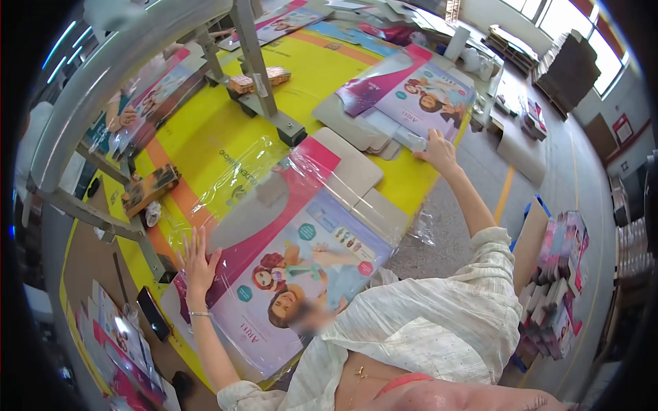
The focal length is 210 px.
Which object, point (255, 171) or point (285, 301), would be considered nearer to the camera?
point (285, 301)

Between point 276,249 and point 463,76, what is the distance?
0.90m

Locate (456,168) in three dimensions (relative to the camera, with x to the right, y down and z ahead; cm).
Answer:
(25.8, -7.6, 40.9)

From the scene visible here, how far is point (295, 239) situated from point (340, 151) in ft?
0.74

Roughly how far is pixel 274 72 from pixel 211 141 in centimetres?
31.5

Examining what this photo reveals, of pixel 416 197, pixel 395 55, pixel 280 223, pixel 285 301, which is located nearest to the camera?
pixel 285 301

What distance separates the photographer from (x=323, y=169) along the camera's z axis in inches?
18.26

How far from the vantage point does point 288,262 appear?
1.328 feet

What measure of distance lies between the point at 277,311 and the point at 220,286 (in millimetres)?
139

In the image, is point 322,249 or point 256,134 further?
point 256,134

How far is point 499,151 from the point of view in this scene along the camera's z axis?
1.41 meters

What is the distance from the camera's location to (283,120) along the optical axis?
513 millimetres

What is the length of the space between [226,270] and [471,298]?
1.450 feet

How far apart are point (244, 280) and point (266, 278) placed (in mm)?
51

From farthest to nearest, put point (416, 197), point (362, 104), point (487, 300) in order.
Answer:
point (362, 104) → point (416, 197) → point (487, 300)

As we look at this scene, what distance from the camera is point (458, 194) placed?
40.4 centimetres

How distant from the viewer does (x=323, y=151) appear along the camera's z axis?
1.571 ft

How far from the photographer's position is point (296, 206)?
1.434ft

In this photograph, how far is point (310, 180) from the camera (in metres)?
0.45

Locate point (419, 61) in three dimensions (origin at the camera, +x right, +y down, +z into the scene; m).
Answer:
(0.308, -0.539, 0.635)

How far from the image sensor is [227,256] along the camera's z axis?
0.40 meters

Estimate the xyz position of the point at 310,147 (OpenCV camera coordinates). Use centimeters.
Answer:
(-6.7, -12.9, 48.3)
